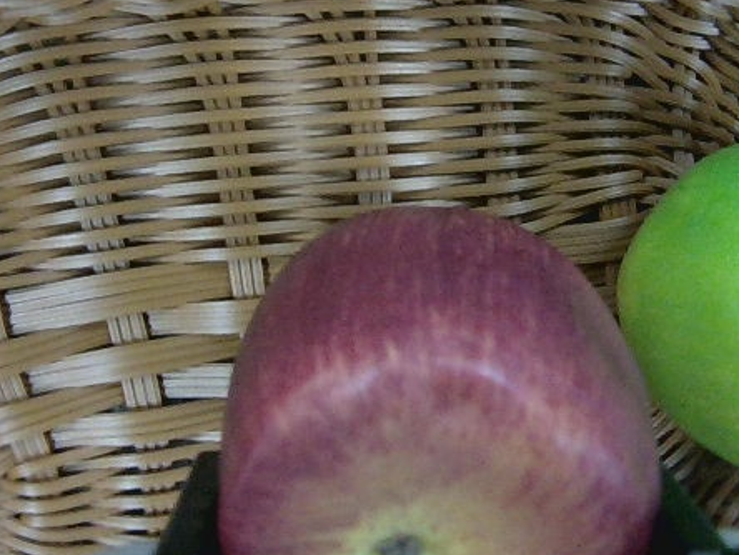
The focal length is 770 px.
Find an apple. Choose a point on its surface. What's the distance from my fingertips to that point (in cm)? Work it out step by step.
Where the fingertips would meet: at (420, 480), depth ≈ 16.0 cm
Apple: at (438, 437), depth ≈ 11.1 cm
Ahead = object depth − fingertip depth = 11.1 − 16.0 = -4.9 cm
Right of the fingertips ≈ -0.1 cm
Down from the fingertips ≈ -2.4 cm
Total distance = √(ahead² + right² + down²) = √((-4.9)² + (-0.1)² + (-2.4)²) = 5.5 cm
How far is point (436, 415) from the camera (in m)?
0.111
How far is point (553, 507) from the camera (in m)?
0.113
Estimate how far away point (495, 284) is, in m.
0.124
